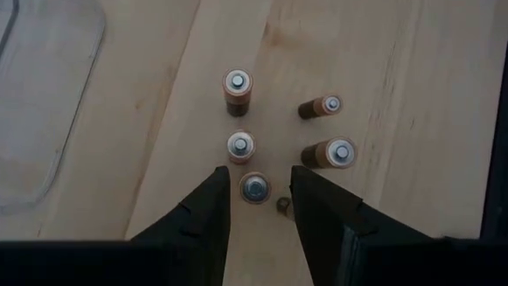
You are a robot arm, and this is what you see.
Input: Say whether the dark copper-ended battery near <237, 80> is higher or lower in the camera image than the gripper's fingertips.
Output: Higher.
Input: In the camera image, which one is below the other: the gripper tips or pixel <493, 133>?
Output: The gripper tips.
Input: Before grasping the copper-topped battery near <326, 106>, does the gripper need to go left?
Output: Nope.
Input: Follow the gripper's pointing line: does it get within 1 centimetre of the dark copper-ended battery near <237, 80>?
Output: Nope.
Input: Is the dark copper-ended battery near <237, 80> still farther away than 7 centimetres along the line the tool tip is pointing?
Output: Nope.
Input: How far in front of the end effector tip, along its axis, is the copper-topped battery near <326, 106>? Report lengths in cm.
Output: 3.1
